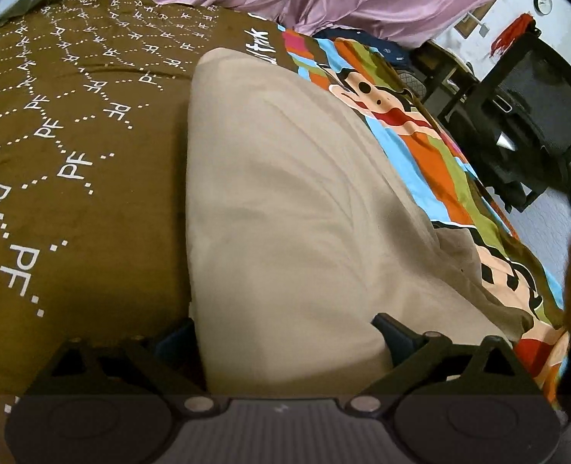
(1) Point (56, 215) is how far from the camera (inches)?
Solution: I'd estimate 6 inches.
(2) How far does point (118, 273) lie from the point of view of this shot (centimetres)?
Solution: Its depth is about 15 centimetres.
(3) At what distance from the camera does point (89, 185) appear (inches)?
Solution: I'd estimate 7 inches.
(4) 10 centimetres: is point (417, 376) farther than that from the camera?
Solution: no
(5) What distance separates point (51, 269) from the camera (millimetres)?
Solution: 126 millimetres or so.
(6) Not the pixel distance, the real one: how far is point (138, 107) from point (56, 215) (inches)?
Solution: approx 7 inches
